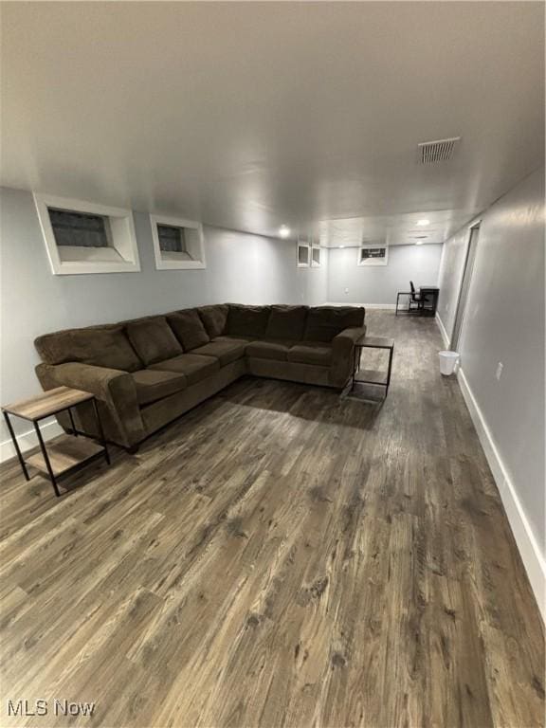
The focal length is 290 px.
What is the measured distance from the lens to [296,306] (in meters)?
4.16

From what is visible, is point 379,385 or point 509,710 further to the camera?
point 379,385

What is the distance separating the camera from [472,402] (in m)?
2.91

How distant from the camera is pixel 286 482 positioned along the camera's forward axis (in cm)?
208

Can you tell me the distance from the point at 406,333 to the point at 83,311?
5.99 metres

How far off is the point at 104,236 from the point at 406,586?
4.00 meters

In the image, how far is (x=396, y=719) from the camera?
0.98m

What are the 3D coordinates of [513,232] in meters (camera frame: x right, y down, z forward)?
(1.96, -1.07, 2.39)

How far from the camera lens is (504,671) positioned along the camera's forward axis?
1087mm

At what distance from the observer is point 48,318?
2.63 meters

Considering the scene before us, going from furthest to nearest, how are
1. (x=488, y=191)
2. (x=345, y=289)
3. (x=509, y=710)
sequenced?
(x=345, y=289) > (x=488, y=191) > (x=509, y=710)

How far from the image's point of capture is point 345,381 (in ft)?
11.1

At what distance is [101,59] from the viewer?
97cm

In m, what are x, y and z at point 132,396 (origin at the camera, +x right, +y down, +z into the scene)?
(-1.12, 0.26, 2.34)

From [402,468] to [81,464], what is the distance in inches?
92.5

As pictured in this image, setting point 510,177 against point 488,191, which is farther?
point 488,191

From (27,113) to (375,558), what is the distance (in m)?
2.64

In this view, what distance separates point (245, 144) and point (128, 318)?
2.39 m

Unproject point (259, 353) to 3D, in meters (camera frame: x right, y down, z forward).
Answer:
(-0.18, -0.14, 3.83)

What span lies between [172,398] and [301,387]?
163 centimetres

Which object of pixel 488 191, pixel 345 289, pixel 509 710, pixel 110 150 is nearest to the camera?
pixel 509 710

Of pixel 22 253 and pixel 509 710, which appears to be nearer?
pixel 509 710

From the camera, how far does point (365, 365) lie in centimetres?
440
